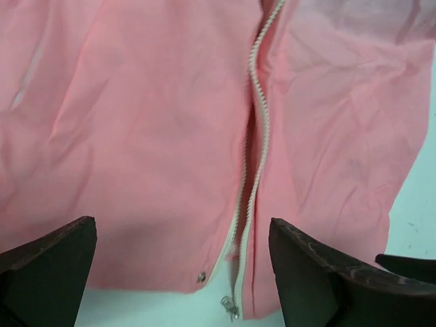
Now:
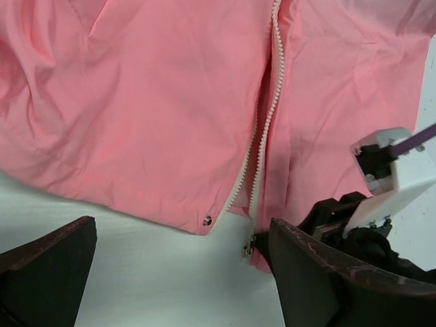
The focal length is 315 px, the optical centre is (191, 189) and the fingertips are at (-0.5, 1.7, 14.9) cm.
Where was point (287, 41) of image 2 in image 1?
[268, 89]
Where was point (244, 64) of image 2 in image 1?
[224, 120]
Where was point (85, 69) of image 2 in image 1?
[52, 169]
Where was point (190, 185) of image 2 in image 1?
[179, 248]
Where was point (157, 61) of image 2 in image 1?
[129, 136]
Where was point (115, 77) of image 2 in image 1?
[87, 158]
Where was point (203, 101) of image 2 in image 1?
[183, 166]
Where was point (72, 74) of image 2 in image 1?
[37, 182]
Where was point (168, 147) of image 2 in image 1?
[152, 217]
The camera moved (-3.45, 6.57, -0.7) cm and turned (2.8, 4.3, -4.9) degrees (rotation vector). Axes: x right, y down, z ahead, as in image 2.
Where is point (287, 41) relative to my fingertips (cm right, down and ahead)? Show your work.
In image 1: (268, 89)
Lens distortion: small
Corrected for the turn = (268, 89) rotated by (-2.8, -4.3, 4.9) degrees = (250, 113)
Disparity in y = 113 - 41 = 72 px
Pixels from centre = 113 - 189 = -76 px
Depth = (focal length · move down - pixels from centre · move ahead) / disparity = (315 · 6.57 - (-76) · (-0.7)) / 72 = (2069.55 - 53.2) / 72 = 2016.35 / 72 = 28.0 cm
Right of the camera ≈ 8.6 cm
Down from the camera ≈ -13.4 cm
From the fingertips = (right, down, depth) - fingertips = (8.6, -13.4, 28.0) - (-0.5, 1.7, 14.9) = (9.1, -15.1, 13.1) cm
Between the fingers? no
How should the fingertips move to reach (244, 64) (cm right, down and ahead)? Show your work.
In image 1: (224, 120)
Lens distortion: small
Corrected for the turn = (224, 120) rotated by (-2.8, -4.3, 4.9) degrees = (205, 138)
Disparity in y = 138 - 64 = 74 px
Pixels from centre = 138 - 189 = -51 px
Depth = (focal length · move down - pixels from centre · move ahead) / disparity = (315 · 6.57 - (-51) · (-0.7)) / 74 = (2069.55 - 35.7) / 74 = 2033.85 / 74 = 27.5 cm
Right of the camera = (x - centre x) · depth / focal length = (244 - 191) · 27.5 / 315 = 4.6 cm
Down from the camera = (y - centre y) · depth / focal length = (64 - 189) · 27.5 / 315 = -10.9 cm
From the fingertips = (right, down, depth) - fingertips = (4.6, -10.9, 27.5) - (-0.5, 1.7, 14.9) = (5.1, -12.6, 12.6) cm
Between the fingers? no
